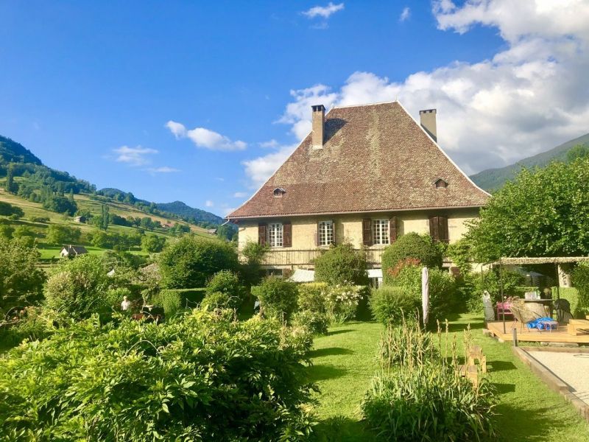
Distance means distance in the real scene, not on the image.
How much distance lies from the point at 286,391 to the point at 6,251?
17.5 m

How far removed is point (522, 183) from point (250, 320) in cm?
1957

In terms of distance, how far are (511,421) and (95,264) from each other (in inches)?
849

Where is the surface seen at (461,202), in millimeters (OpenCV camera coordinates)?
(9399, -1017, 24562)

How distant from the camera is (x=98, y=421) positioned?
10.6 ft

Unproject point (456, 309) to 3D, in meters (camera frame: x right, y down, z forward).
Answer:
(7.38, 4.02, 19.89)

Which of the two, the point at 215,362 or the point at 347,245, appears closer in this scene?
the point at 215,362

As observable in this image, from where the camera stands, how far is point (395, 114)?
98.5 ft

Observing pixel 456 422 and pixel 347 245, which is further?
pixel 347 245

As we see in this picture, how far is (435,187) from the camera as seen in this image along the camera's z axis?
84.4 ft

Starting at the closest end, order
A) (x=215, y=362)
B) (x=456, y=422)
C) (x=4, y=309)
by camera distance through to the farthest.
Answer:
(x=215, y=362)
(x=456, y=422)
(x=4, y=309)

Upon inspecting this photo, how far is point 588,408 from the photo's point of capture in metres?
6.49

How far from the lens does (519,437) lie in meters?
5.91

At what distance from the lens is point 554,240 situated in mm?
18656

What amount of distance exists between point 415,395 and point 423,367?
694 millimetres

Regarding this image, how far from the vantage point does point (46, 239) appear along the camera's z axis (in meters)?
71.4

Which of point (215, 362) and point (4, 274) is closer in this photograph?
point (215, 362)

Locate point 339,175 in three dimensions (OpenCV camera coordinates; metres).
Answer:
(2.87, -2.92, 28.11)

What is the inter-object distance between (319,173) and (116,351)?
2535cm

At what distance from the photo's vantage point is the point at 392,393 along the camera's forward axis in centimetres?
613

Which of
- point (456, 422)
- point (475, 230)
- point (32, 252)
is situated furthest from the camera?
point (475, 230)

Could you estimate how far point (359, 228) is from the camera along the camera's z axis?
26484 mm

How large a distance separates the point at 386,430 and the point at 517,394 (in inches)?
134
